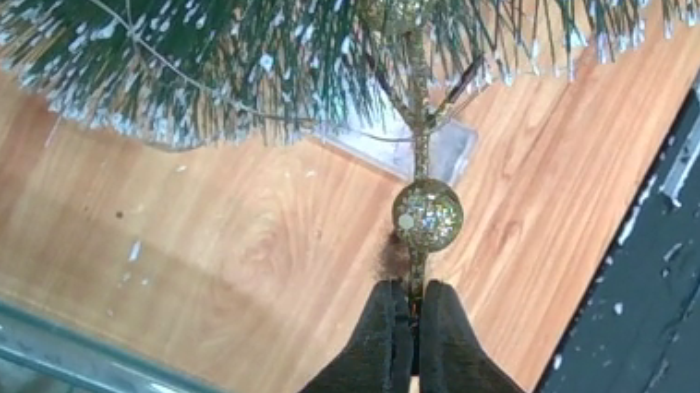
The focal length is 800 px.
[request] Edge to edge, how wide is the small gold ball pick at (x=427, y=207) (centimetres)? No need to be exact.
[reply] Probably around 1 centimetre.
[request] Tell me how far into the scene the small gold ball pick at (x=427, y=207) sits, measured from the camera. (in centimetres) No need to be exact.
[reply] I'd estimate 13 centimetres.
